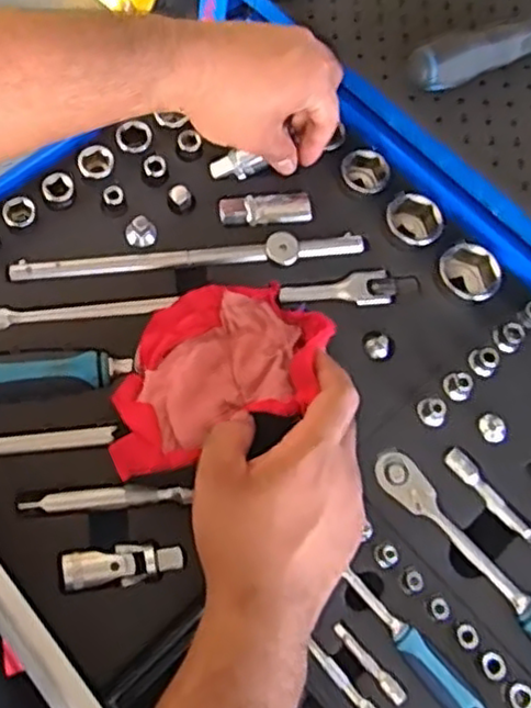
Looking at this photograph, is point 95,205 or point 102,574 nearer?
point 102,574

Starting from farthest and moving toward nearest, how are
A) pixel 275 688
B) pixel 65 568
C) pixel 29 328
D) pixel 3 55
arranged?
1. pixel 29 328
2. pixel 65 568
3. pixel 275 688
4. pixel 3 55

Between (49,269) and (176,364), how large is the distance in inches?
4.44

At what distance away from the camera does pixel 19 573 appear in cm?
42.9

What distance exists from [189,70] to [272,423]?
20.5cm

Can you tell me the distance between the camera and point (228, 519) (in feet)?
1.271

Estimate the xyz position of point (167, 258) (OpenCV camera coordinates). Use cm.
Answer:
(-7.0, -6.8, 50.4)

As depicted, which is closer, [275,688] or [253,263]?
[275,688]

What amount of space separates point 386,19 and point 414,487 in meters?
0.314

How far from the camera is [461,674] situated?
0.451 meters

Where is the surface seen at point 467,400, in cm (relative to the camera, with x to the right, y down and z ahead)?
(12.8, 2.6, 51.0)

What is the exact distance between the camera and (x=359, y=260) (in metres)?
0.530

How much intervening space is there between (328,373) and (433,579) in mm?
135

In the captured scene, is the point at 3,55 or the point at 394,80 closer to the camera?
the point at 3,55

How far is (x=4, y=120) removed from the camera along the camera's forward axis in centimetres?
33.2

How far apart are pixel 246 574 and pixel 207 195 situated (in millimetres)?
269

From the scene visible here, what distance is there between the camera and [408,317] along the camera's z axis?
52.3 cm

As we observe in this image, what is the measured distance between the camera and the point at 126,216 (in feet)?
1.653

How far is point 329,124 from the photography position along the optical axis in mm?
489

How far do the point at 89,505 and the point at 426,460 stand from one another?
212 millimetres

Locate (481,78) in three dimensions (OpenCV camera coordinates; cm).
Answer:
(14.2, -18.7, 49.8)

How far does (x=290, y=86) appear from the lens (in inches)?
17.07

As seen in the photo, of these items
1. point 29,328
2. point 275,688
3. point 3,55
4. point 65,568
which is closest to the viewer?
point 3,55
